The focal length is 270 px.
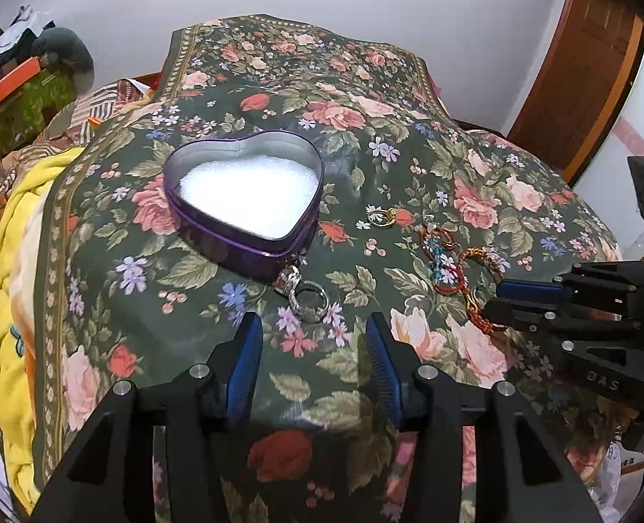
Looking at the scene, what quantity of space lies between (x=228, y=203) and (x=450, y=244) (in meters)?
0.16

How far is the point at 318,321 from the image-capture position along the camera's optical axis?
5.41 inches

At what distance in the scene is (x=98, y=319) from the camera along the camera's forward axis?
0.377 feet

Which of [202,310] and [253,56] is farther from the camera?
[253,56]

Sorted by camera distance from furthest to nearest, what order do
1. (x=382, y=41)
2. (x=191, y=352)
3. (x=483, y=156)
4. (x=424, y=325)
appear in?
1. (x=382, y=41)
2. (x=483, y=156)
3. (x=424, y=325)
4. (x=191, y=352)

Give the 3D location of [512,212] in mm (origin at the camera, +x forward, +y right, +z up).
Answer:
(216, 187, 46)

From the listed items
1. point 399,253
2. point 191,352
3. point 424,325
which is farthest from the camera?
point 399,253

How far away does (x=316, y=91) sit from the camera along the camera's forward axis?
0.25 m

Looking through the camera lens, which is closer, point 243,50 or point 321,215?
point 321,215

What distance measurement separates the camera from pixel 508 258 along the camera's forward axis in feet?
0.64

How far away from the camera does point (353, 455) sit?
3.81 inches

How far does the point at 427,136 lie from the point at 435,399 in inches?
10.23

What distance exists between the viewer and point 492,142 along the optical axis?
0.29 metres

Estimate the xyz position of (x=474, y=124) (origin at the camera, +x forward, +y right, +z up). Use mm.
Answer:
(1748, 1248, 1089)

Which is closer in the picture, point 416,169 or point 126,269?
point 126,269

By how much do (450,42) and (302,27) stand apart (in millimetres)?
1235

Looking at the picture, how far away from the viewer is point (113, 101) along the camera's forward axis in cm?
57.9

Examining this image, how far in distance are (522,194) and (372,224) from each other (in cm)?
18.2

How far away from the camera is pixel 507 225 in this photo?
0.694 ft

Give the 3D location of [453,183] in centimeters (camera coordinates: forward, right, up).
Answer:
(23.4, 12.8, 7.4)

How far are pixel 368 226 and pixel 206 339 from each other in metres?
0.13

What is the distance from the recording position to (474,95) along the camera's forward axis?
1.50 m
